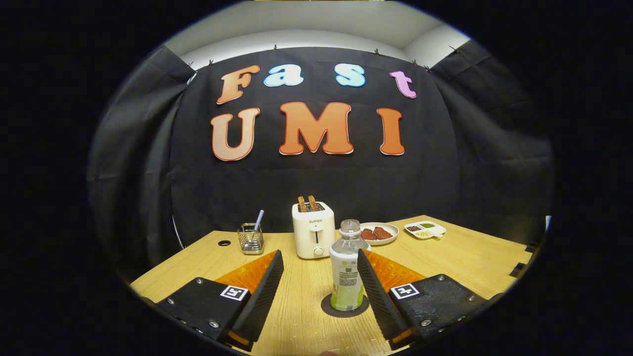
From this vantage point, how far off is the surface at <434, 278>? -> 6.3 cm
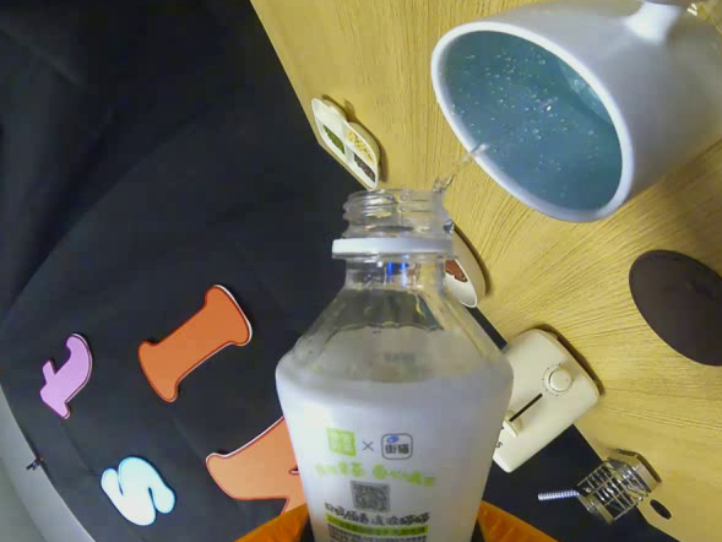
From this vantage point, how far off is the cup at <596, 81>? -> 6.3 cm
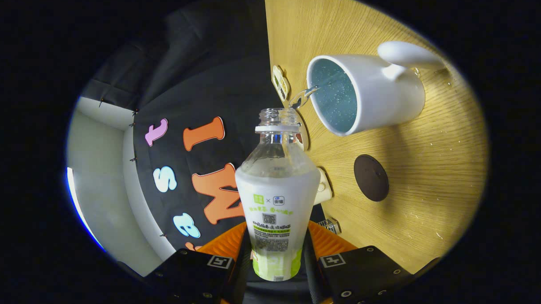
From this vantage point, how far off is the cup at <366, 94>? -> 6.6 cm
